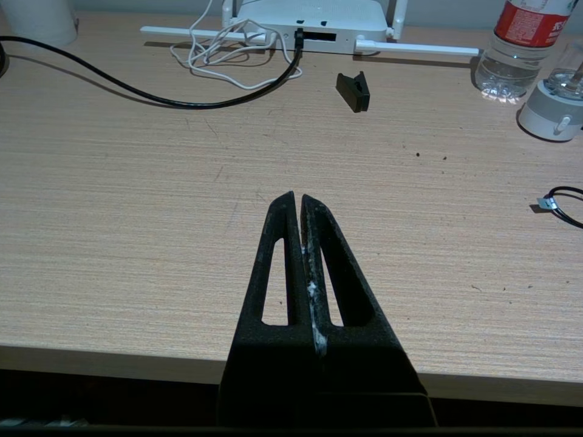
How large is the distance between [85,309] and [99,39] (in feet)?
1.50

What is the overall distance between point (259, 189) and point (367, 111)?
18.2cm

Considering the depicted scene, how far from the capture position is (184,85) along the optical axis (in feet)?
1.57

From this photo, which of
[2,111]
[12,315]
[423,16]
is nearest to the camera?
[12,315]

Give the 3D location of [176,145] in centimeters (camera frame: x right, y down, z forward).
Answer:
(-12.0, -7.6, 40.3)

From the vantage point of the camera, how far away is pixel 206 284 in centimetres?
28.9

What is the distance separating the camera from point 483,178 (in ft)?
1.32

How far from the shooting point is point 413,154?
41.9cm

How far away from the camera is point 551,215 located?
37.1 centimetres

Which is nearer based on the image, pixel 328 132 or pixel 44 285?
pixel 44 285

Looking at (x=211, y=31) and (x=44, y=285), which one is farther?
(x=211, y=31)

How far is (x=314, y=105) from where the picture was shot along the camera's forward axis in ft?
1.53

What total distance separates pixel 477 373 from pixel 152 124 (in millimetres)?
379

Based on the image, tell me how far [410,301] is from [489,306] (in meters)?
0.06

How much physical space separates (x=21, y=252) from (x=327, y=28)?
0.46 m

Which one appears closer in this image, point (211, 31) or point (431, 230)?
point (431, 230)

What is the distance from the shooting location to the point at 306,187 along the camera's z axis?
37.1 centimetres

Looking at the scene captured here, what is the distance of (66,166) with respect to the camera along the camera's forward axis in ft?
1.22

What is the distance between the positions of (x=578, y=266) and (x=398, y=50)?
347 mm

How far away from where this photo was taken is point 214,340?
25.9 centimetres

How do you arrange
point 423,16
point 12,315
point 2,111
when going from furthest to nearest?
point 423,16 → point 2,111 → point 12,315

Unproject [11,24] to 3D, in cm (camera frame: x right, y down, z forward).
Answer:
(-39.0, -27.1, 52.0)

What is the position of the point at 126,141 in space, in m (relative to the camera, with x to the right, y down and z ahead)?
(-0.174, -0.081, 0.403)
